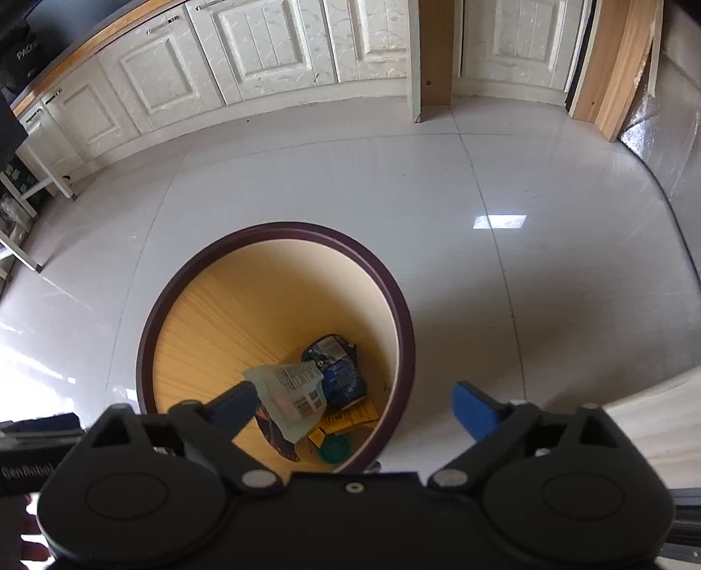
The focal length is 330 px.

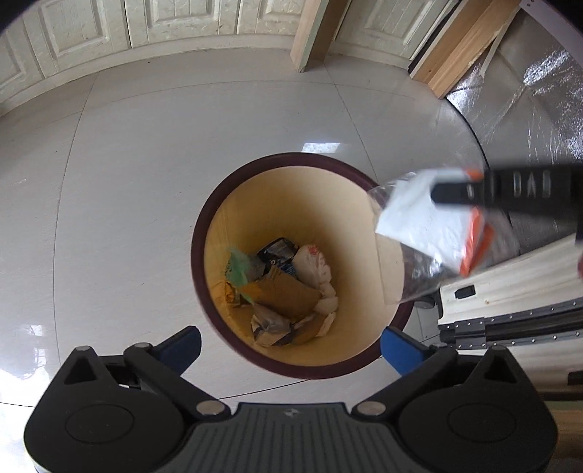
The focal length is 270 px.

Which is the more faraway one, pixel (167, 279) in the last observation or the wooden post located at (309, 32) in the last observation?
The wooden post located at (309, 32) in the last observation, it's more distant.
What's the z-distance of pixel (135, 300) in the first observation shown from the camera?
Its depth is about 0.59 m.
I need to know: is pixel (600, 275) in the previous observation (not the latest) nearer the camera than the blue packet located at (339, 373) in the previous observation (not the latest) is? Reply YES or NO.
NO.
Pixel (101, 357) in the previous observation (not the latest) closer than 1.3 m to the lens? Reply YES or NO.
YES.
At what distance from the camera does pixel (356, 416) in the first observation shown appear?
Maybe 0.40 m.
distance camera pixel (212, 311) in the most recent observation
Pixel (212, 311) in the most recent observation sits about 0.23 m away.
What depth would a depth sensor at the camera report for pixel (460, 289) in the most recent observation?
Approximately 0.42 m.
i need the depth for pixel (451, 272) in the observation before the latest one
0.53 m.
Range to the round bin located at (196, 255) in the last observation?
Estimated at 0.25 m.
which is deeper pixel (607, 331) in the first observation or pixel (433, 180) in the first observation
My answer is pixel (433, 180) in the first observation.
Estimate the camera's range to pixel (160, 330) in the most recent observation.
Maybe 0.44 m.
